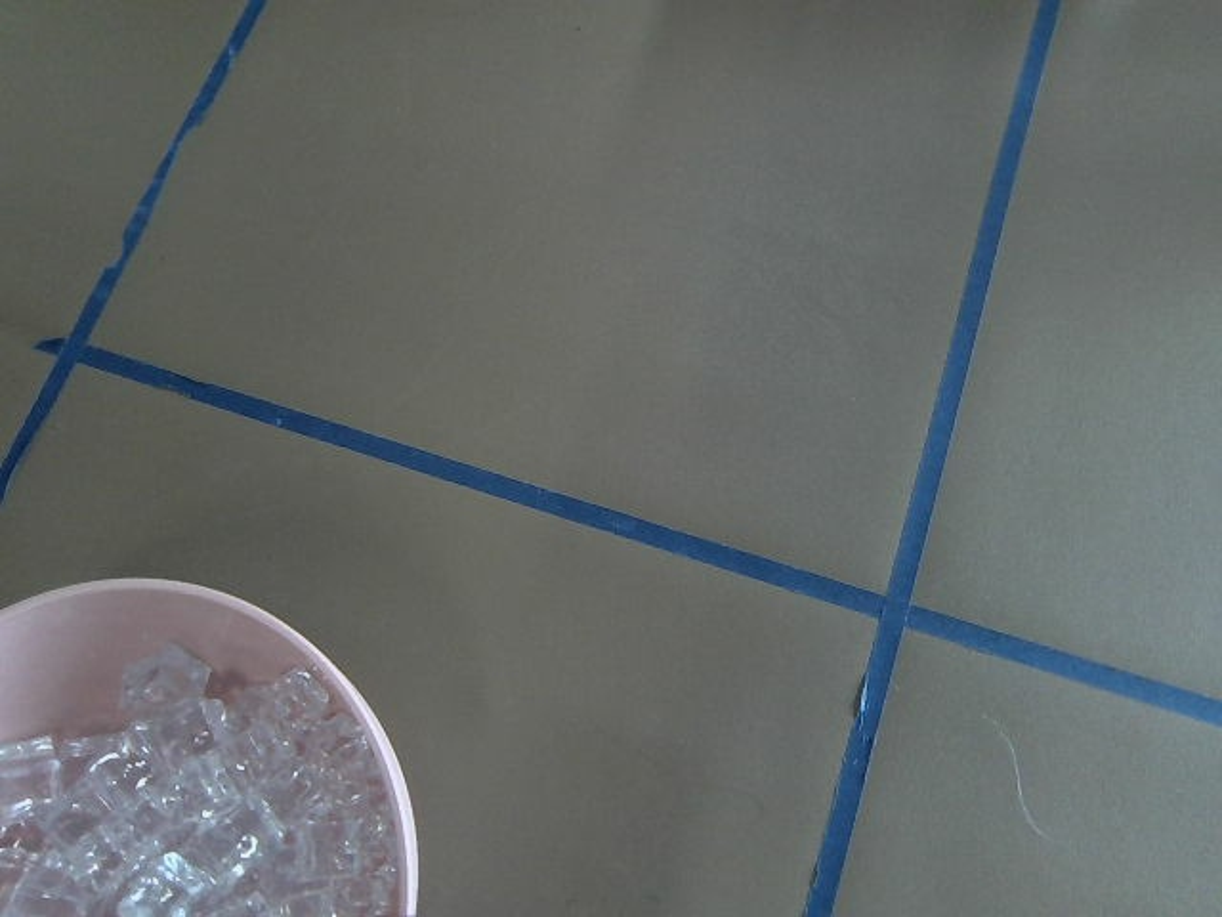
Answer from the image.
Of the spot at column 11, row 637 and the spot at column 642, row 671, the spot at column 11, row 637 is higher.
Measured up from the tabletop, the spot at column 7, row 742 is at 0.05m.
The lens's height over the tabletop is 0.38m.
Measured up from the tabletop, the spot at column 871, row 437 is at 0.00m.
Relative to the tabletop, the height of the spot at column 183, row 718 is 0.04m.
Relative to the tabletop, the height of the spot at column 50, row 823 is 0.05m.
